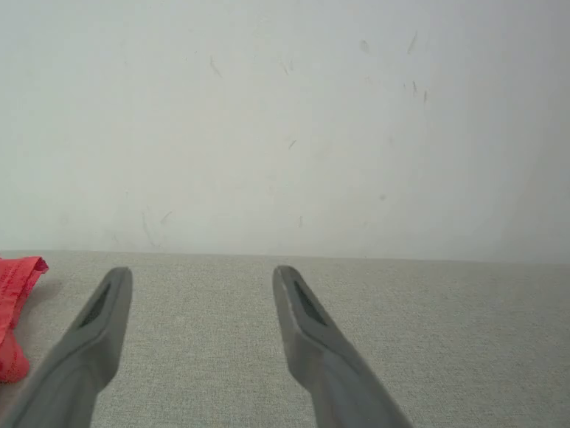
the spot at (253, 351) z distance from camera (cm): 30.5
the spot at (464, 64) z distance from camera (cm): 52.8
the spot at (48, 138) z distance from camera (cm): 48.4
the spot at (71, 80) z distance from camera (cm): 45.7
